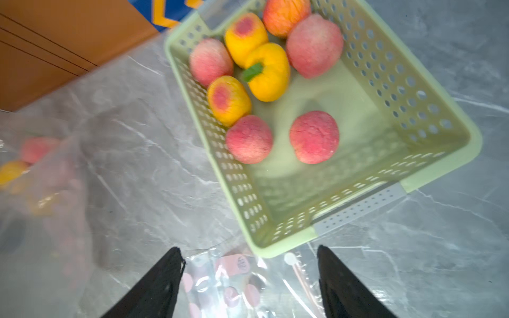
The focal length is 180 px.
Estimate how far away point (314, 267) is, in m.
0.236
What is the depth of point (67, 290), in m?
0.377
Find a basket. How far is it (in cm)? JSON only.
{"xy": [446, 154], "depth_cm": 14.1}
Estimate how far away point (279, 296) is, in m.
0.245
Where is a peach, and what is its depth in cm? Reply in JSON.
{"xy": [314, 136], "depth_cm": 19.6}
